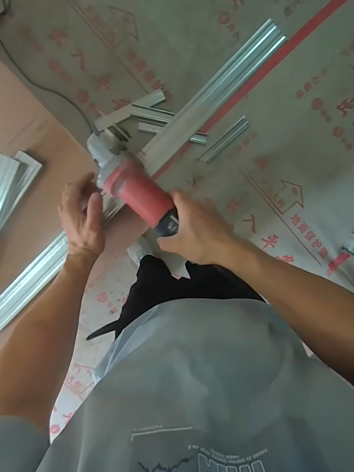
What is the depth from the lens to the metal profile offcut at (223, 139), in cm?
127.2
